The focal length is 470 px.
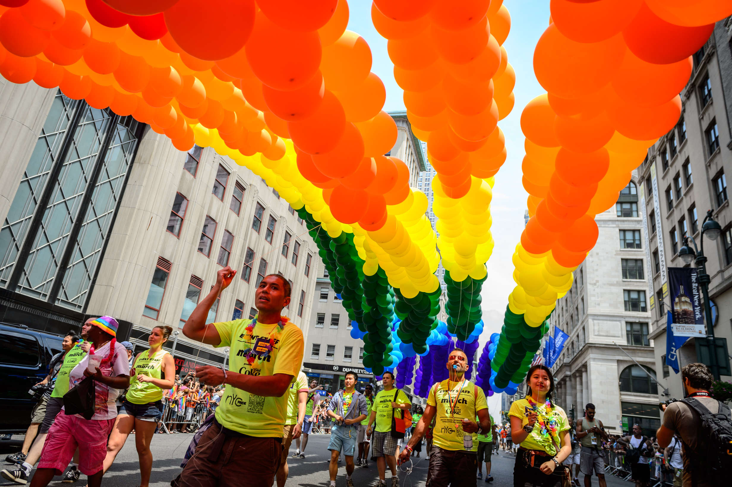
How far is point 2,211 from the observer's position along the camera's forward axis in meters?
13.3

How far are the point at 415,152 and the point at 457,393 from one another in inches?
2613

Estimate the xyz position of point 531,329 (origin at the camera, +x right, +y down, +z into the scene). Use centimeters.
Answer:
(270, 141, 759)

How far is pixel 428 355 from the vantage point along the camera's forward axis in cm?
1068

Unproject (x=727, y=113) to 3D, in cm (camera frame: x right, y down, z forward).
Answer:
(1535, -552, 1977)

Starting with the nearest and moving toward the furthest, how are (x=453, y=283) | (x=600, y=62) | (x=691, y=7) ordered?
(x=691, y=7) → (x=600, y=62) → (x=453, y=283)

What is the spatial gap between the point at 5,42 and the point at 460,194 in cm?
481

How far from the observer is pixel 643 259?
145 feet

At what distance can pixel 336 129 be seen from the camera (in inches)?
145

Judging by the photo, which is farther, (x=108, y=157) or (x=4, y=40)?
(x=108, y=157)

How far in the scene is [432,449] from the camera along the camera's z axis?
4961 mm

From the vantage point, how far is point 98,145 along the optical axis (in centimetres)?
1764

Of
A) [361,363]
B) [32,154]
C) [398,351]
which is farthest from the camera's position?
[361,363]

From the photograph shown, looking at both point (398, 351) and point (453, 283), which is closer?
point (453, 283)

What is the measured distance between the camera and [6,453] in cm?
737

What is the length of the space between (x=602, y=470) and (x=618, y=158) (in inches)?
306

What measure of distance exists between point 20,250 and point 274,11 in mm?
15569

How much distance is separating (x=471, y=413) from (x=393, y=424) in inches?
144

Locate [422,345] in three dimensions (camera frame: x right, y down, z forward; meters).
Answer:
(1.06, 1.91, 8.73)

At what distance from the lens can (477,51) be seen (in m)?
3.55

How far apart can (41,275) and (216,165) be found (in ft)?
34.2

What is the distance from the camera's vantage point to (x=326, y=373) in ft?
151

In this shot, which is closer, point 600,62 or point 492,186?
point 600,62
